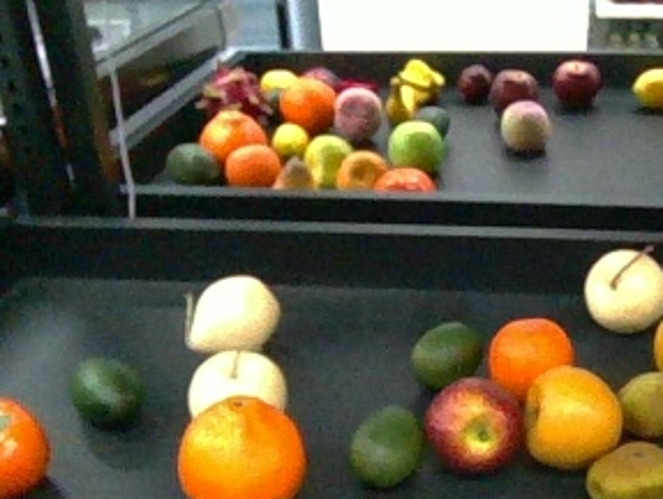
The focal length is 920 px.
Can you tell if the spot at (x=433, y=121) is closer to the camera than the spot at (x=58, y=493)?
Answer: Nope
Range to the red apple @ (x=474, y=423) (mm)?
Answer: 727
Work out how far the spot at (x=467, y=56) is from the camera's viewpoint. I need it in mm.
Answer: 1892
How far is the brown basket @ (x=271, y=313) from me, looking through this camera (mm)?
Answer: Not in view
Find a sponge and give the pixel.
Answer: Not in frame
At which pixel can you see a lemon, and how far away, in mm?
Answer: (x=659, y=88), 1639 millimeters
